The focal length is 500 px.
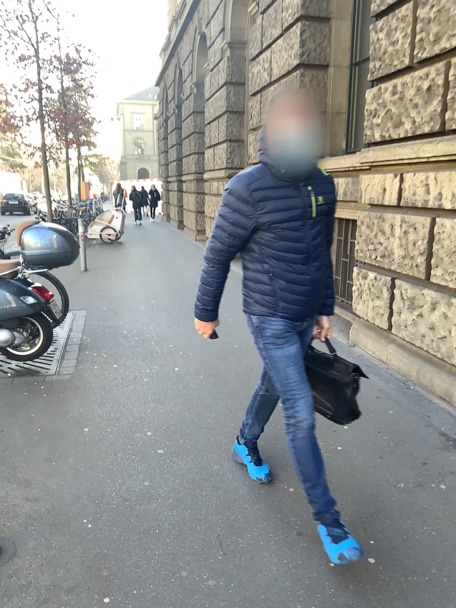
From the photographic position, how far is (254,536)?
212cm

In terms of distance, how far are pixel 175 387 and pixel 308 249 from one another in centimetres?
191

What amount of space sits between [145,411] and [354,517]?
1.54 meters

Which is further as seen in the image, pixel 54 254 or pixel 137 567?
pixel 54 254

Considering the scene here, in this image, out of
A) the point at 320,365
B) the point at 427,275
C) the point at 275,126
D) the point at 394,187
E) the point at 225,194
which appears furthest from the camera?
the point at 394,187

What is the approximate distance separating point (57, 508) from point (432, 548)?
1636mm

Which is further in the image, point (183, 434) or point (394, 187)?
point (394, 187)

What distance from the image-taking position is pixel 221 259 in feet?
6.98

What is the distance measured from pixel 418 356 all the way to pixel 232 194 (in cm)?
242

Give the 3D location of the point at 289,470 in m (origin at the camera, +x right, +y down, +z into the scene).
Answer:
(0.32, 0.89, 2.60)

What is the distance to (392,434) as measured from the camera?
9.82 feet

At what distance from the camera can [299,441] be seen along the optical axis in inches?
83.1

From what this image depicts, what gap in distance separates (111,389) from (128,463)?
104 cm

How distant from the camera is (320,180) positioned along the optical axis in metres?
2.17

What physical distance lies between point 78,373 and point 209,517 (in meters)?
2.08

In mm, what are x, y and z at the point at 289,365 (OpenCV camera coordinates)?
(263, 286, 2109)

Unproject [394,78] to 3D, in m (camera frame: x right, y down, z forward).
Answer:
(1.27, -1.67, 3.83)

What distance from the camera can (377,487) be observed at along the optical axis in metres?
2.48

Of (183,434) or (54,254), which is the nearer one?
(183,434)

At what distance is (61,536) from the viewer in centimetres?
211

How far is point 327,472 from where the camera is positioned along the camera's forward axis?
2621 millimetres

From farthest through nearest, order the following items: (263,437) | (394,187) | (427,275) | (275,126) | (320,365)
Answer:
1. (394,187)
2. (427,275)
3. (263,437)
4. (320,365)
5. (275,126)

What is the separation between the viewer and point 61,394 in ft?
11.7
